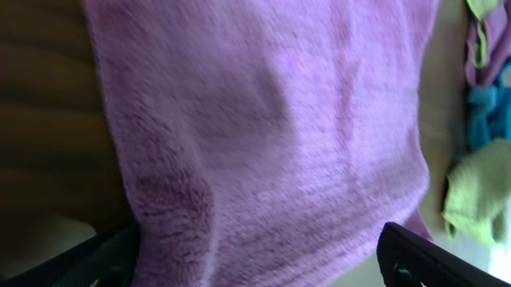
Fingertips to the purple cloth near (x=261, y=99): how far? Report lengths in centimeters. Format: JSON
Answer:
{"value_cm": 6.6}
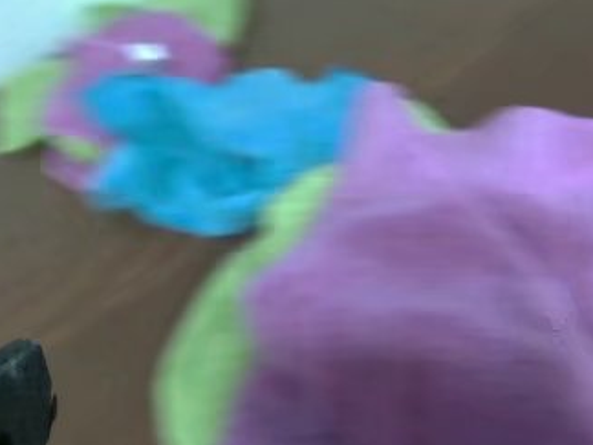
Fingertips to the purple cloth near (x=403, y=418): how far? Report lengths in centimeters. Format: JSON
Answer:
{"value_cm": 12.5}
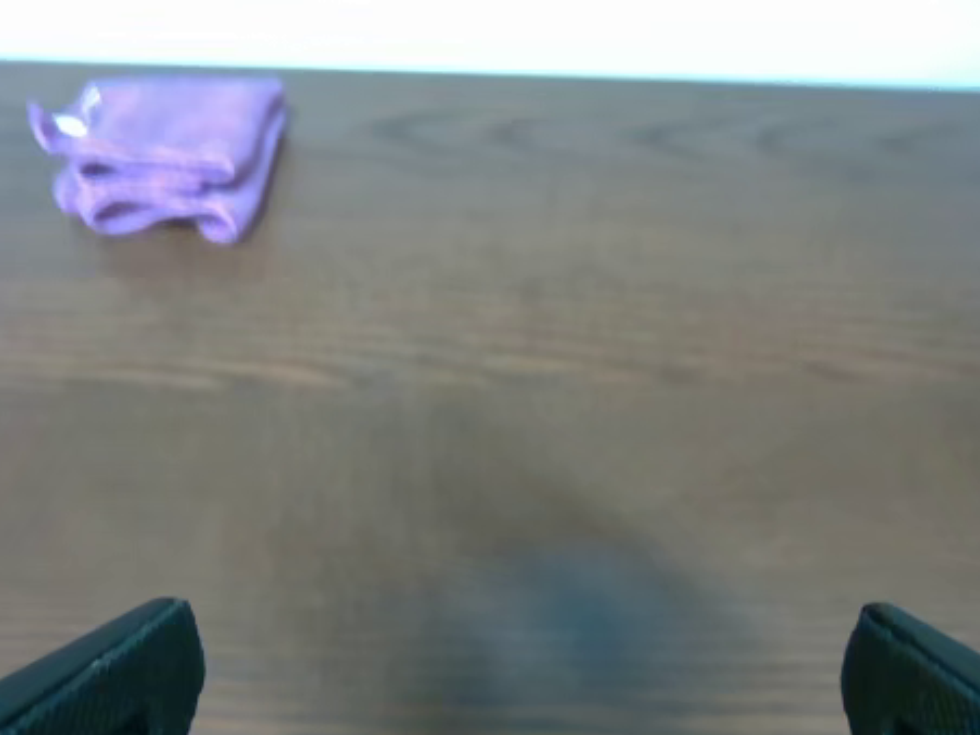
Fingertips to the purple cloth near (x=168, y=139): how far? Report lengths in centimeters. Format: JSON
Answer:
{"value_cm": 41.9}
